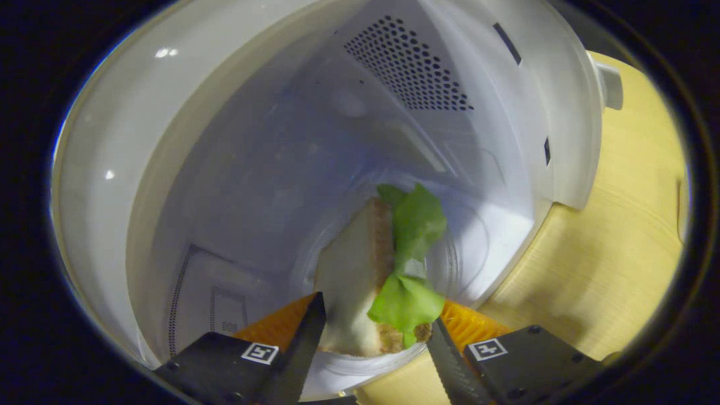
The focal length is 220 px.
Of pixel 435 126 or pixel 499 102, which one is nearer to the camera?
pixel 499 102

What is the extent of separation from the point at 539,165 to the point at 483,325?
0.345 feet

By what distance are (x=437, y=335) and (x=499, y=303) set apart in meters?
0.10

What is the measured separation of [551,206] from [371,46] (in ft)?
0.67

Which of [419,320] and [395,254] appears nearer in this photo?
[419,320]

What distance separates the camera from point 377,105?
142 millimetres

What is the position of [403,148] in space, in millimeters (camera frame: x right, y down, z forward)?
(41, -58, 192)

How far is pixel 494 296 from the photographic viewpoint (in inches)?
5.65

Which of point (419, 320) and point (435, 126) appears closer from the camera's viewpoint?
point (419, 320)

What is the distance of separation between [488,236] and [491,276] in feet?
0.13

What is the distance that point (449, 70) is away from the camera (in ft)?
0.21

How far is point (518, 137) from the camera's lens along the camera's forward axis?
73 mm

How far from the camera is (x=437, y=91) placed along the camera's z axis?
84 millimetres

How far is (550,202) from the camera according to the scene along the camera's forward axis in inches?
5.01

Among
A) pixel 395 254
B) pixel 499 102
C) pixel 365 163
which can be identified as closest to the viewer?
pixel 499 102

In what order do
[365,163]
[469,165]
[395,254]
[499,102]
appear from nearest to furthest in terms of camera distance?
[499,102] < [395,254] < [469,165] < [365,163]

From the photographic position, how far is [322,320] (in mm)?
115

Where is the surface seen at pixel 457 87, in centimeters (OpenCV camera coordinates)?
(4.1, -5.7, 7.2)

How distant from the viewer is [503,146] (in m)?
0.09

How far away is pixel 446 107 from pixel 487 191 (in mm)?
92

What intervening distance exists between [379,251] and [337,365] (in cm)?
13.6

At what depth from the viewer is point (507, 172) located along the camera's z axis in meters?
0.10

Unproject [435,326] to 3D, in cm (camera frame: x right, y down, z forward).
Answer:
(3.8, 7.3, 8.7)
